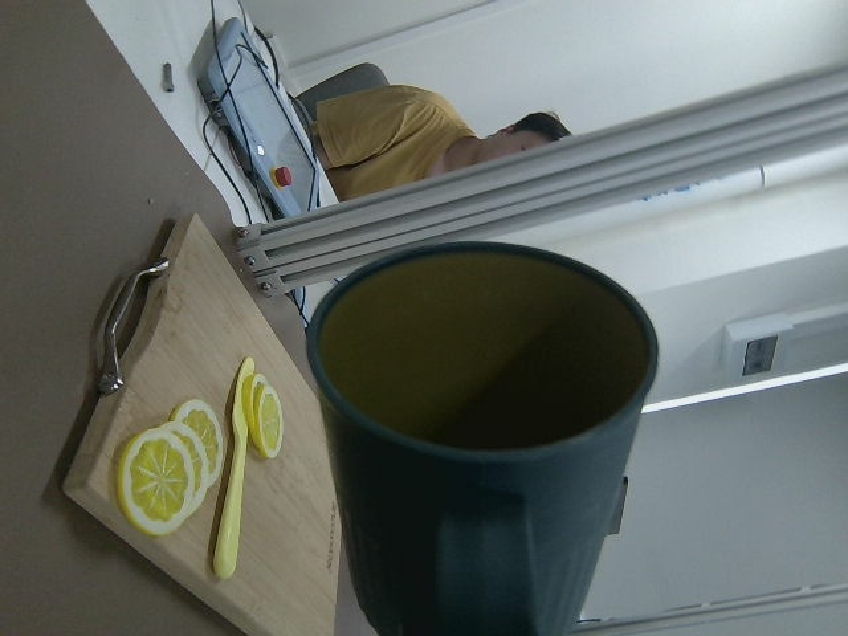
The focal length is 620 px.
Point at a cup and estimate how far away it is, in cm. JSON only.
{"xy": [484, 371], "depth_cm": 17.1}
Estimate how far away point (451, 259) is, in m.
0.15
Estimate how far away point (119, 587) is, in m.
0.33
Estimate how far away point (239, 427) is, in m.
0.45
